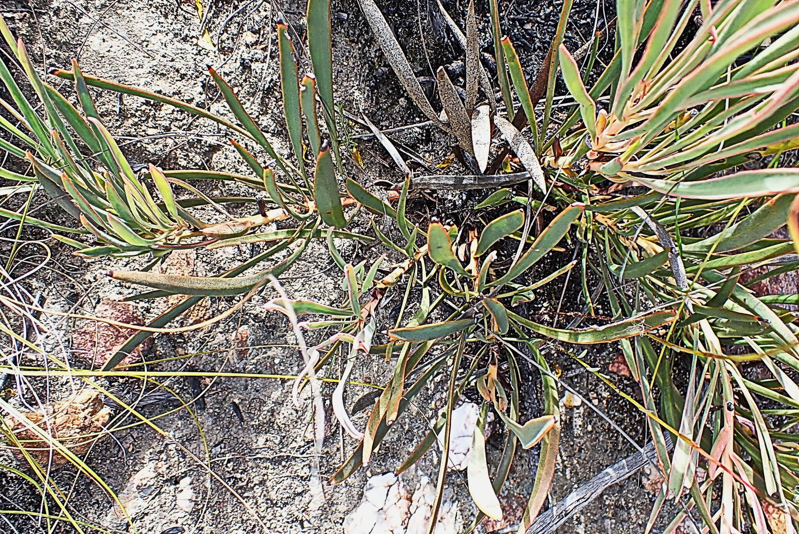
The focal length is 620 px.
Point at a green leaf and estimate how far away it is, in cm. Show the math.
Pixel: (208, 283)
Edge pixels: (104, 368), (318, 227)
Apparent span = √((318 − 104)² + (368 − 227)²) = 256 px
True span ≈ 15.7 cm
Distance = focal length × true span ÷ apparent span = 620 × 15.7 ÷ 256 = 38.0 cm
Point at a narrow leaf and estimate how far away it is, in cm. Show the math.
Pixel: (544, 242)
Edge pixels: (491, 285), (583, 204)
Apparent span = √((583 − 491)² + (285 − 204)²) = 123 px
True span ≈ 7.9 cm
Distance = focal length × true span ÷ apparent span = 620 × 7.9 ÷ 123 = 39.8 cm
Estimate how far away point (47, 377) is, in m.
0.56
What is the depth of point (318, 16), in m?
0.39
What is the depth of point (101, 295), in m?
0.57
